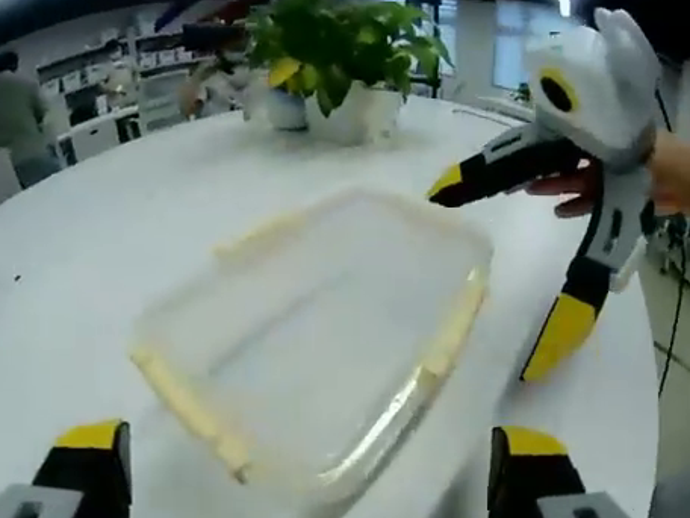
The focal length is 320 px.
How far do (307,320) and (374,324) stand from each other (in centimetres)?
4.6

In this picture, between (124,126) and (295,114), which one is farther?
(124,126)

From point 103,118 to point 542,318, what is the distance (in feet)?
10.92

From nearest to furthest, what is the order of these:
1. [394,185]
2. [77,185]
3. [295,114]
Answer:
[394,185] → [77,185] → [295,114]

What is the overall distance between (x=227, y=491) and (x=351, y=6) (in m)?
0.62

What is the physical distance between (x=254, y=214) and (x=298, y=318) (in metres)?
0.17

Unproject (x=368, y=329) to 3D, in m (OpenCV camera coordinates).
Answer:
(0.016, 0.047, 0.210)

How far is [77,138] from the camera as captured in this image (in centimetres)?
197.3

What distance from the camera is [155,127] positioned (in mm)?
2469

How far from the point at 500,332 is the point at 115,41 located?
5.72 metres

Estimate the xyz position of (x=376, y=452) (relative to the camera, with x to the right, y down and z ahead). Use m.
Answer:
(0.018, 0.096, 0.139)

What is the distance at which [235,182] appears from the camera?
42.4 cm

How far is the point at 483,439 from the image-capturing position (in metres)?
0.14

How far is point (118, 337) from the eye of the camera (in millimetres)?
186

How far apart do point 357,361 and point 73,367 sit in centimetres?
20.4

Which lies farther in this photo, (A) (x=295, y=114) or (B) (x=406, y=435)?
(A) (x=295, y=114)

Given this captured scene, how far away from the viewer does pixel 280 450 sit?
137 millimetres

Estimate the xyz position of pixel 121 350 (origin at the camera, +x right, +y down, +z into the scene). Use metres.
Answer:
(-0.155, 0.062, 0.176)

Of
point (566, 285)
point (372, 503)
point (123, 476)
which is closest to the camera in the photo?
point (123, 476)

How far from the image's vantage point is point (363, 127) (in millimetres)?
565

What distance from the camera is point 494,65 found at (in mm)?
3684

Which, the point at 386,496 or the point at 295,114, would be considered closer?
the point at 386,496

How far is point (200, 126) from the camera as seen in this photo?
0.83 m
